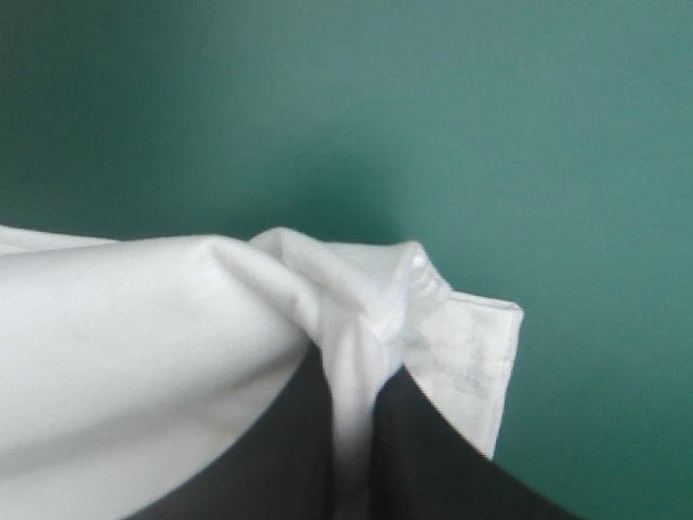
The 3D distance between the spot at pixel (180, 408) and the spot at pixel (484, 379) comes to 8.5 cm.
The picture puts the spot at pixel (284, 37) at a depth of 15.0 cm.
From the viewpoint of this photo, the spot at pixel (400, 187) is 15.4 cm away.
Taking the spot at pixel (147, 300) as the reference, the spot at pixel (382, 239) is farther away by 2.1 cm.
